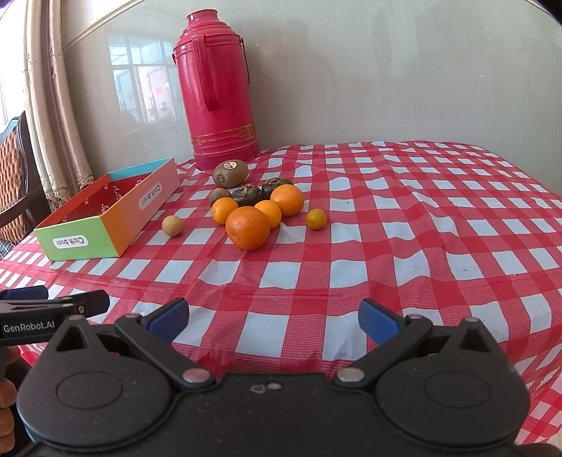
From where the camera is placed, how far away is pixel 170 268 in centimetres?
24.4

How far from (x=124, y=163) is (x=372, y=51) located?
0.771m

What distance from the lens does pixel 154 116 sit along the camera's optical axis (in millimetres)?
620

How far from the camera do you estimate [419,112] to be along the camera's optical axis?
20.17 inches

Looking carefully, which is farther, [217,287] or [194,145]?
[194,145]

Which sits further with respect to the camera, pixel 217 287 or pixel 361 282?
pixel 217 287

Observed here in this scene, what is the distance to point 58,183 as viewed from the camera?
2.002ft

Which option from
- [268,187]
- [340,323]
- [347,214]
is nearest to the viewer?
[340,323]

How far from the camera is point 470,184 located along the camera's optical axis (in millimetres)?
310

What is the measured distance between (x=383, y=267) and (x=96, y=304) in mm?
219

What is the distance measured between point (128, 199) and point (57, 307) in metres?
0.217

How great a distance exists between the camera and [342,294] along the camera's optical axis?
18.3 centimetres

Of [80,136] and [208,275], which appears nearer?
[208,275]

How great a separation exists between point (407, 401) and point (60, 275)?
377 millimetres

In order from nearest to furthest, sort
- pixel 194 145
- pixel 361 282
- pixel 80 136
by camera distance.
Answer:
1. pixel 361 282
2. pixel 194 145
3. pixel 80 136

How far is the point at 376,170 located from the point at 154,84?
0.609m

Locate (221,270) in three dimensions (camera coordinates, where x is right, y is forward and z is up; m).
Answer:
(-0.047, 0.231, -0.028)

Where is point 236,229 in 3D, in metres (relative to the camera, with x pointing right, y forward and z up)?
(-0.034, 0.235, 0.009)

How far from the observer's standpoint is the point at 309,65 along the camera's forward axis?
0.507 metres

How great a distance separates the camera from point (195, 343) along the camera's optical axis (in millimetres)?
163

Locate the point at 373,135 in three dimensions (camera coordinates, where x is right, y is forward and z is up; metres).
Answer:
(0.241, 0.568, 0.250)

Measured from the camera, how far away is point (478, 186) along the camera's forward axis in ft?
0.990

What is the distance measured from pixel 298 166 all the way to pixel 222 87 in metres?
0.216
